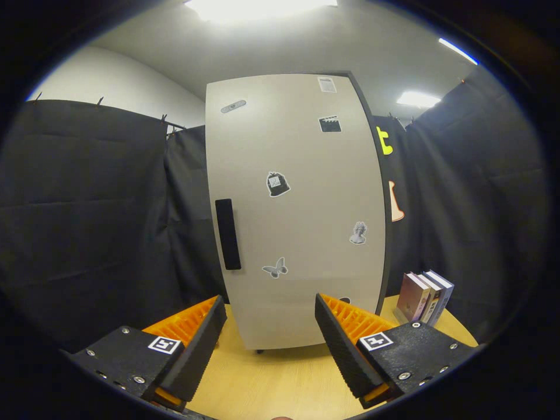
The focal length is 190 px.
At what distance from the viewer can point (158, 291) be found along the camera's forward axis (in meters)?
0.78

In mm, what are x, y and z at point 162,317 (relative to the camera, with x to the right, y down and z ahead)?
(-638, 669, 735)

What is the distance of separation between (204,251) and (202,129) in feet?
2.98

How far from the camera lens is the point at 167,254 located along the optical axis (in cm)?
88.7

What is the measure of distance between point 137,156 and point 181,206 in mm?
439

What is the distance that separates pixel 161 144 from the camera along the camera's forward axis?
99.9 cm

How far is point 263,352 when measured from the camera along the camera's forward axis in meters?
0.45

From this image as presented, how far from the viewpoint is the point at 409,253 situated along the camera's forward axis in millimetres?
943

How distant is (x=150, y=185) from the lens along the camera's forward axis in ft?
2.94

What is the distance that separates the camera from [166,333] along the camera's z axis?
7.4 cm

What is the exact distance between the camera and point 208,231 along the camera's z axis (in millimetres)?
934

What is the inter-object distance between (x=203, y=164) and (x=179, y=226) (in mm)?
431

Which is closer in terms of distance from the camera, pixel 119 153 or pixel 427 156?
pixel 119 153

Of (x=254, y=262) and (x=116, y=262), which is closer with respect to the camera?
(x=254, y=262)

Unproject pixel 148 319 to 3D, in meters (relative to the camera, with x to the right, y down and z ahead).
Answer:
(-0.684, 0.653, 0.656)

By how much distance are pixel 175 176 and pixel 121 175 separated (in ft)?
1.10

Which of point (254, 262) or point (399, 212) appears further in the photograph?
point (399, 212)
